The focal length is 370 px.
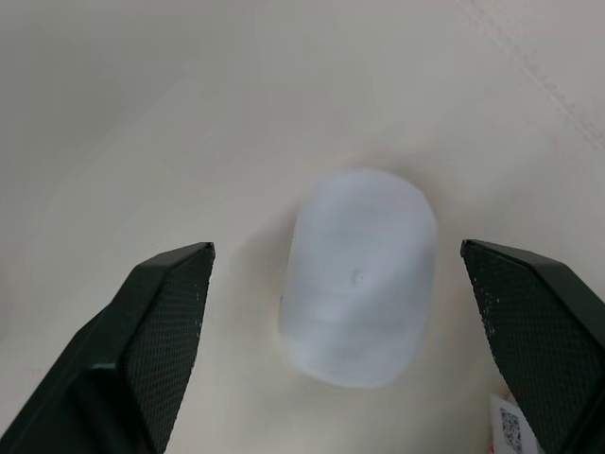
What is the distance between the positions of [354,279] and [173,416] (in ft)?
0.187

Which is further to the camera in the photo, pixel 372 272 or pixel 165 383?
pixel 372 272

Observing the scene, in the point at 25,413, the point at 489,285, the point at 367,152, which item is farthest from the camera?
the point at 367,152

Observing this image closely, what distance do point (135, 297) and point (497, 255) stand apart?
7.6 centimetres

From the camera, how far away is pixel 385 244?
0.354 ft

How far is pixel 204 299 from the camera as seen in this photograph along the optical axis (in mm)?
94

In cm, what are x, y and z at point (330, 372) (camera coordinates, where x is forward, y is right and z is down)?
(10.6, 0.7, 4.1)

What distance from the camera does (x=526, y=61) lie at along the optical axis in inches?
5.63

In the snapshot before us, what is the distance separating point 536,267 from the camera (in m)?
0.072

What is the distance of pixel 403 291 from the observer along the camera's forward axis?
0.107 meters

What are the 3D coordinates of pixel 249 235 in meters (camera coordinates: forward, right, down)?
(0.126, -0.019, 0.002)

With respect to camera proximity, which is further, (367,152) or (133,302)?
(367,152)

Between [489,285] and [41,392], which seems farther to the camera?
[489,285]

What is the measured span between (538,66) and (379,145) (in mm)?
72

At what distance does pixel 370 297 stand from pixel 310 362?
0.084 feet

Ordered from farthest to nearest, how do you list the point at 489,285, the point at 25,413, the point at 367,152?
1. the point at 367,152
2. the point at 489,285
3. the point at 25,413

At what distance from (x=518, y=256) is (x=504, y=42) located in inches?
4.23

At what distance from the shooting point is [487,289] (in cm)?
8.9

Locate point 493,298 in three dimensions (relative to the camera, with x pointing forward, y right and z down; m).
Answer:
(0.086, 0.043, 0.016)

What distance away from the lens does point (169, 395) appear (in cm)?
6.9

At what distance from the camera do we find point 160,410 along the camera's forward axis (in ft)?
0.215

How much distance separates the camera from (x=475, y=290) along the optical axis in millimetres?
95
